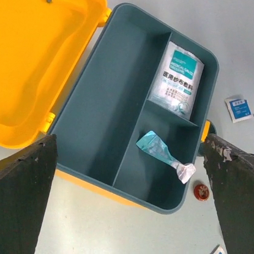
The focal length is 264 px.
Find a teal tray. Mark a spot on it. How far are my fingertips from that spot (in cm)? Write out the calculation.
Where the fingertips would meet: at (129, 141), depth ≈ 14.9 cm
Teal tray: at (116, 119), depth ≈ 29.9 cm
Forward = object depth − fingertip depth = 29.9 − 14.9 = 15.0 cm
Right of the fingertips ≈ -1.7 cm
Down from the fingertips ≈ -0.5 cm
Straight-line distance = √(forward² + right² + down²) = √(15.0² + (-1.7)² + (-0.5)²) = 15.1 cm
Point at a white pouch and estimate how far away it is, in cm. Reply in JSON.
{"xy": [178, 79], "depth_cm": 33.7}
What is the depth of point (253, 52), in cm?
57.1
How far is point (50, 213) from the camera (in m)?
0.34
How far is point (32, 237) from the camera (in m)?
0.11
